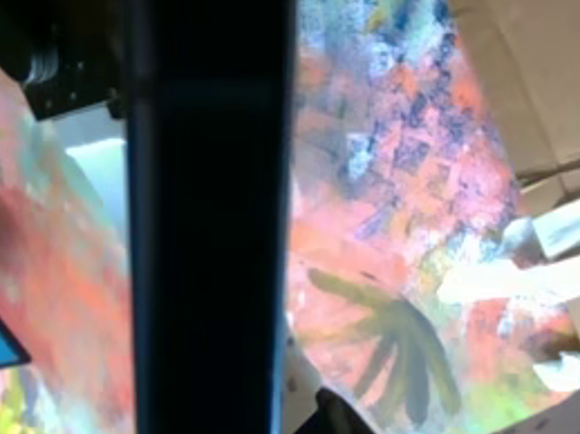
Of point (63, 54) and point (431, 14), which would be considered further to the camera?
point (431, 14)

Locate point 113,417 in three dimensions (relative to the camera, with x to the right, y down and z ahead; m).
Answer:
(-0.408, 0.462, 1.623)

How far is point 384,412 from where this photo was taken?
1.152 meters

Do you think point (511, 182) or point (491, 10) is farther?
point (511, 182)

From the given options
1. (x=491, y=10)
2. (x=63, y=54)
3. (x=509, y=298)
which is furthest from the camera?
(x=509, y=298)

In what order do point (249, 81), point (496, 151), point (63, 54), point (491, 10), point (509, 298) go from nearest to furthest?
point (249, 81)
point (63, 54)
point (491, 10)
point (496, 151)
point (509, 298)

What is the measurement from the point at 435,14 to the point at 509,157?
182mm

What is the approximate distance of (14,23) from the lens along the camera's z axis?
301mm

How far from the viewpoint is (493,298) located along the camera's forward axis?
96.0 cm

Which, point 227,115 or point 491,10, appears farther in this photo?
point 491,10

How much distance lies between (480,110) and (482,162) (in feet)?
0.204

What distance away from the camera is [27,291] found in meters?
1.575

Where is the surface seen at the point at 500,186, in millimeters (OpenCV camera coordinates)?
(244, -34, 889)

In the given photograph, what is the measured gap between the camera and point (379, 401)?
1148 mm

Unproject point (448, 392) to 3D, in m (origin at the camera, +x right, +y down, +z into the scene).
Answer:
(0.226, 0.255, 1.066)

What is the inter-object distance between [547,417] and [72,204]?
1.214m

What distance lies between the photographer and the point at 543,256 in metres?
0.901

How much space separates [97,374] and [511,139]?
1085 millimetres

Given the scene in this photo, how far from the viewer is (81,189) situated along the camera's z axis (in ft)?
4.418

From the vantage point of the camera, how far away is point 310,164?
1024mm

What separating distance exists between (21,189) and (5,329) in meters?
0.292

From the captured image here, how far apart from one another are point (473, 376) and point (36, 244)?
924 mm

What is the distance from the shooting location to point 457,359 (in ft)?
3.386
